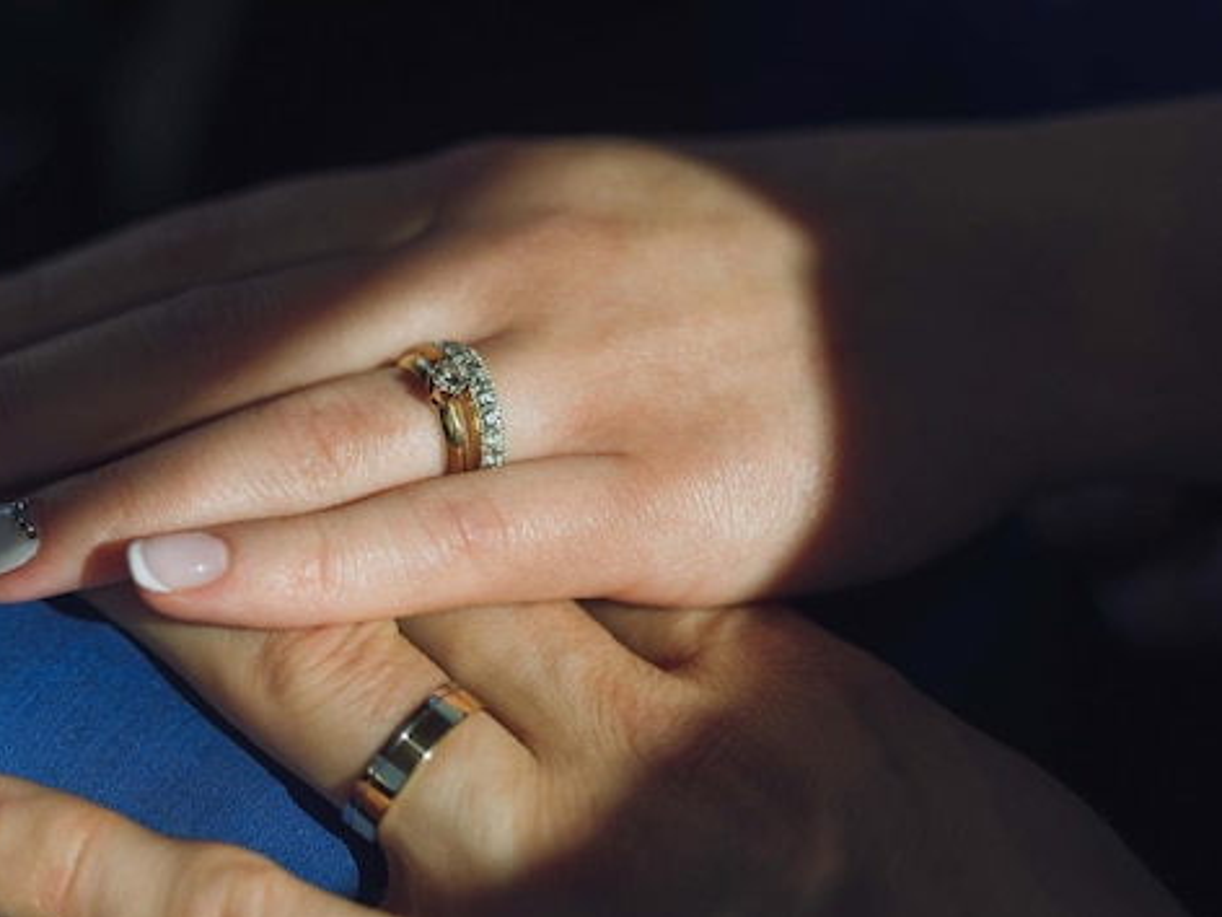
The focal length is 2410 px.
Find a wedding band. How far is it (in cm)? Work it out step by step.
Location: (405, 757)
Edge pixels: (348, 825), (459, 687)
Apparent size = sqrt((459 - 348)^2 + (825 - 687)^2) = 177 px
Real size: about 2.3 cm
Distance from the camera = focal length * real size / apparent size = 2410 * 2.3 / 177 = 31.3 cm
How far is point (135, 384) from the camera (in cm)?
34.4
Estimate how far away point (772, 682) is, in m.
0.324
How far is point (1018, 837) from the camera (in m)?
0.309
